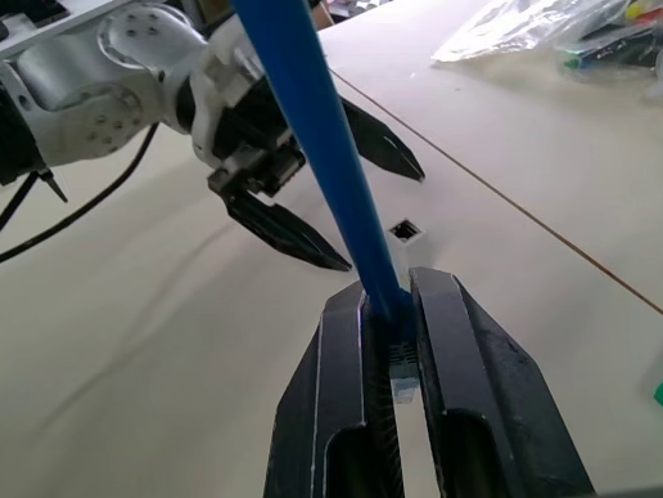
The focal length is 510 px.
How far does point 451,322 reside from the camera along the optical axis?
0.243 ft

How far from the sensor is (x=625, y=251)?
0.283 meters

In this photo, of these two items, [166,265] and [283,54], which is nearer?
[283,54]

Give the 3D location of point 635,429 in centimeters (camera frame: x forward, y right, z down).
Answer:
(21.5, 13.5, 8.0)

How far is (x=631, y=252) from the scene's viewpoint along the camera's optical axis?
282 mm

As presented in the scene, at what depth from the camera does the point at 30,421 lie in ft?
1.006

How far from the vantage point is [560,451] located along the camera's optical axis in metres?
0.059

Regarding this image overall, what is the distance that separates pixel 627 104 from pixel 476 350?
40.6 centimetres

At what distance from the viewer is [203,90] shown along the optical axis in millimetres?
268

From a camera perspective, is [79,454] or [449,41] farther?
[449,41]

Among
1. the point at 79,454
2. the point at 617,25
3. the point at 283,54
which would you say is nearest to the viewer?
the point at 283,54

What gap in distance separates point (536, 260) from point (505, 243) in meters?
0.021

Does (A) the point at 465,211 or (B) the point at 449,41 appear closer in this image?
(A) the point at 465,211

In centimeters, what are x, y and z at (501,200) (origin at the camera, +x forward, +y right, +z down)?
(33.3, 11.3, -3.2)

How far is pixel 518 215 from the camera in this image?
1.054 ft

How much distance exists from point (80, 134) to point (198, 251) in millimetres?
114

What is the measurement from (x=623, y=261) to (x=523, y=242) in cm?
5.6

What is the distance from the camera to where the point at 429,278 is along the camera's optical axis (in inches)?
3.42

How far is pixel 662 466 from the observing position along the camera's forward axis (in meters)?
0.203

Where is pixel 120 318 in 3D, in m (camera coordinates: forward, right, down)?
(0.349, -0.144, 0.048)

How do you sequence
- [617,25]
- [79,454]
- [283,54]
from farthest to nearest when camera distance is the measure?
[617,25] → [79,454] → [283,54]

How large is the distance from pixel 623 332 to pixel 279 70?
0.823 ft

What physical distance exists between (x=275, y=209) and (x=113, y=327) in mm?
146
